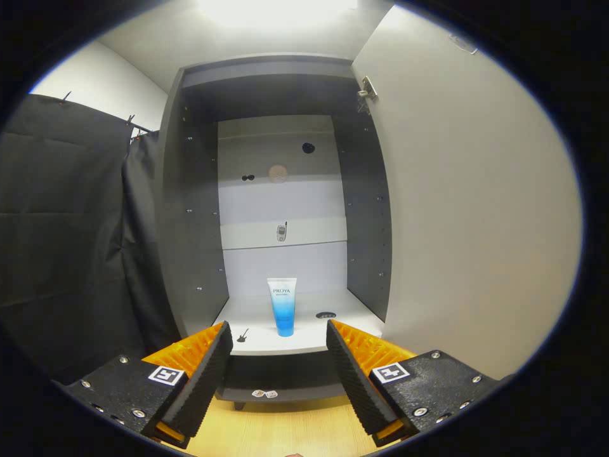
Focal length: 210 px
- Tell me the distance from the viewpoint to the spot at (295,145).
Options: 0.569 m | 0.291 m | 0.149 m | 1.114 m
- 0.569 m
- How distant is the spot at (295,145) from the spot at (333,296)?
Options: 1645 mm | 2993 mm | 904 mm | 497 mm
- 497 mm
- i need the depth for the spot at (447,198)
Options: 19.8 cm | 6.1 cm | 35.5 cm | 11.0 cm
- 19.8 cm
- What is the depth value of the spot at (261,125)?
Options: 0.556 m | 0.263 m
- 0.556 m
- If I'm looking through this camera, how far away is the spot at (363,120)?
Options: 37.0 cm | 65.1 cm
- 37.0 cm
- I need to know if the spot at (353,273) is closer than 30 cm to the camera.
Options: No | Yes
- No
